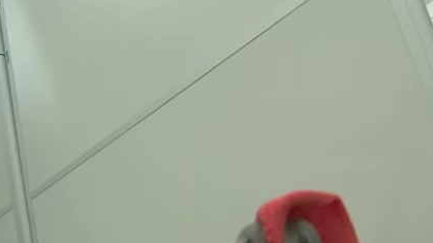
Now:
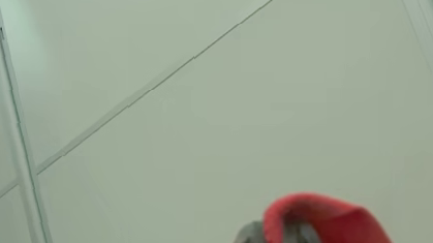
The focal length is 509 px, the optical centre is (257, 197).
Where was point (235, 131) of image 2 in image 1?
[228, 163]
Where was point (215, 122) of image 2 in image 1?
[208, 153]
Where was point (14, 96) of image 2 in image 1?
[15, 120]
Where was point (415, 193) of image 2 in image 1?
[412, 236]
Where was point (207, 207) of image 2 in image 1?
[197, 241]
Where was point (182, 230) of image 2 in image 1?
out of view
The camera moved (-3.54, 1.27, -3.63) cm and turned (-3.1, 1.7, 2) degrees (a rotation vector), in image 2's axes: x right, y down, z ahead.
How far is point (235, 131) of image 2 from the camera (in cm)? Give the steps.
Match in image 1: (228, 163)
Lens distortion: small
Corrected for the turn = (228, 163) rotated by (3.1, -1.7, -2) degrees = (211, 136)
Parallax in x = 211 − 235 = -24 px
Pixels from centre = 211 − 257 = -46 px
Depth = (focal length × move right − pixels from centre × move ahead) / parallax = (509 × (-3.54) − (-46) × (-3.63)) / (-24) = (-1801.86 − 166.98) / (-24) = -1968.84 / (-24) = 82.0 cm
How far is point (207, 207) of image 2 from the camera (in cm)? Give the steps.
Match in image 1: (197, 241)
Lens distortion: small
Corrected for the turn = (197, 241) rotated by (3.1, -1.7, -2) degrees = (183, 216)
Parallax in x = 183 − 207 = -24 px
Pixels from centre = 183 − 257 = -74 px
Depth = (focal length × move right − pixels from centre × move ahead) / parallax = (509 × (-3.54) − (-74) × (-3.63)) / (-24) = (-1801.86 − 268.62) / (-24) = -2070.48 / (-24) = 86.3 cm
